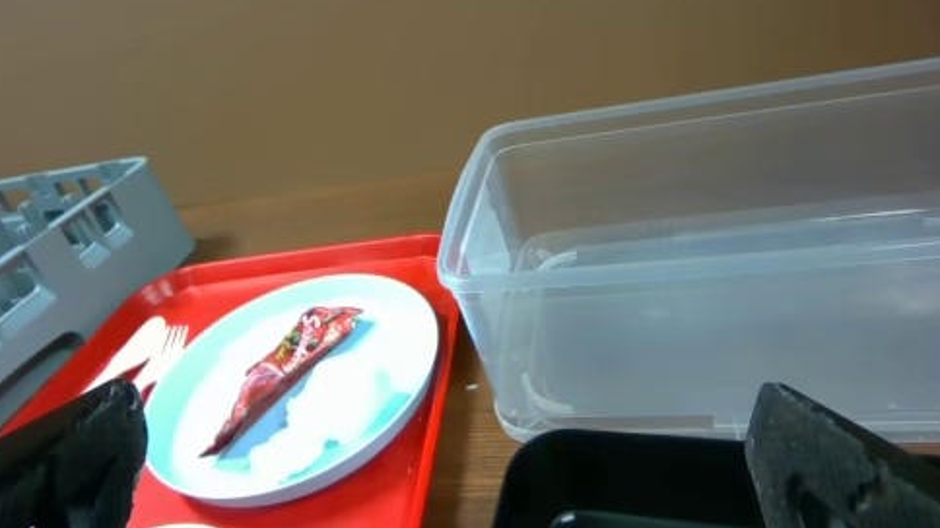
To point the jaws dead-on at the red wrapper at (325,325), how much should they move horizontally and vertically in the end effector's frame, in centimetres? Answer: 8.4 to the left / 19.5 down
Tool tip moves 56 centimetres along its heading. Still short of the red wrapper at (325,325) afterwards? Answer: no
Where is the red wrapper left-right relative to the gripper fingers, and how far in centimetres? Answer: 8.4 to the left
